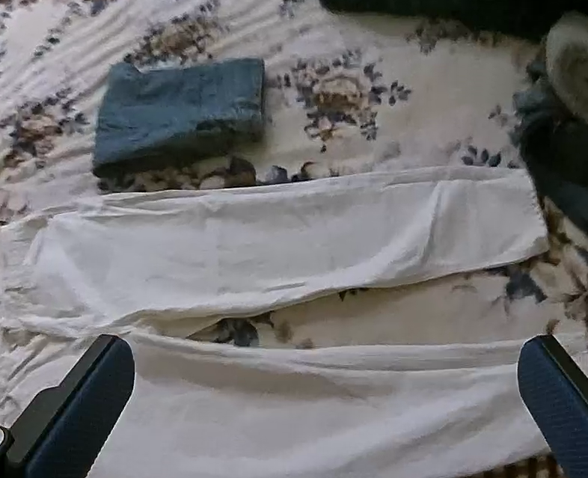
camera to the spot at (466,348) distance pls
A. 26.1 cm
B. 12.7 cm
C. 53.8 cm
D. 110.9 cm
C
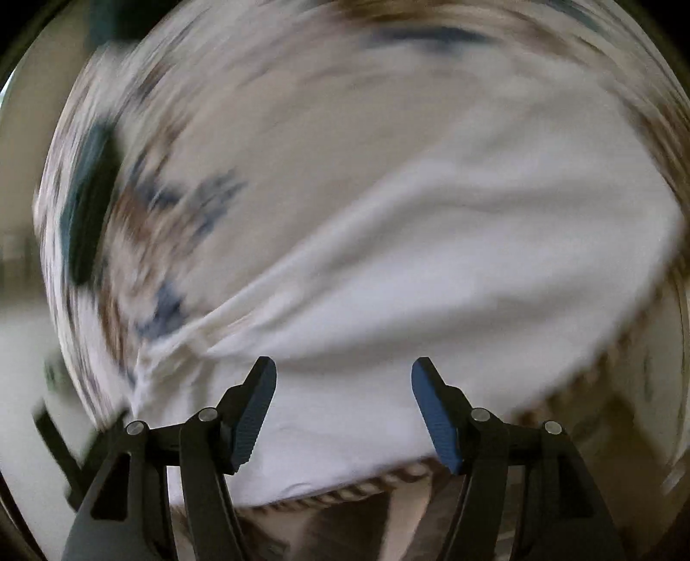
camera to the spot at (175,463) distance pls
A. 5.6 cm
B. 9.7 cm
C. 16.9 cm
A
